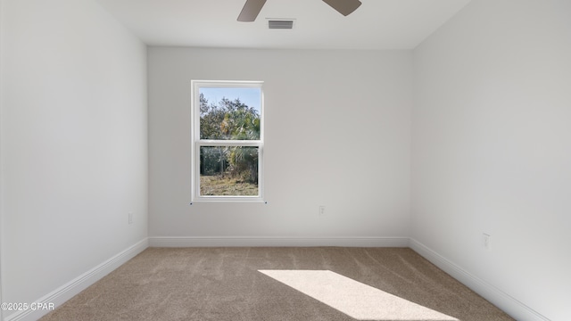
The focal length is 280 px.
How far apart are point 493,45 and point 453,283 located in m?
2.00

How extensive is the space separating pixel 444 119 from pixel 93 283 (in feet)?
11.7

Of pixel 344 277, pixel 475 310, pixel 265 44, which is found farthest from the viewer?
pixel 265 44

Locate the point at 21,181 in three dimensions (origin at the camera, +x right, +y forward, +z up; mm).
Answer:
(-1638, 1738, -130)

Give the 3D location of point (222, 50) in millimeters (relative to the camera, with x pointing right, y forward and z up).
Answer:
(-763, 3395, 1337)

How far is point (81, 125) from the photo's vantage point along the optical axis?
2.25 meters

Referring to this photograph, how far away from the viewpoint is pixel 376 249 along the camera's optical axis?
339cm

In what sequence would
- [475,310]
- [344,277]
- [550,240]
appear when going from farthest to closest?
[344,277] > [475,310] > [550,240]

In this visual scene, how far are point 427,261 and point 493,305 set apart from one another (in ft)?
2.93

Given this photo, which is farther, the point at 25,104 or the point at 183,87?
the point at 183,87

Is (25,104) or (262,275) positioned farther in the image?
(262,275)

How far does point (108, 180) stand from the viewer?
8.55 ft

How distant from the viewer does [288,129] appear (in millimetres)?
3438

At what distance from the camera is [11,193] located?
1.67 m

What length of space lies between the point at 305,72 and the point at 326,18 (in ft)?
2.75

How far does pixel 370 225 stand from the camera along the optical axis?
348cm

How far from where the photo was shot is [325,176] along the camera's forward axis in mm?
3465

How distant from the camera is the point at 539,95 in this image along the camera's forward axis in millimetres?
1783

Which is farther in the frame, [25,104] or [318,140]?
[318,140]

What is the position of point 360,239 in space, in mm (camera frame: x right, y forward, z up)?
(935, 3469, -979)

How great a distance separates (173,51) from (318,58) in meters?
1.75

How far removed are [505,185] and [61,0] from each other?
11.6 ft

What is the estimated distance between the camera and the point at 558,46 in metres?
1.67
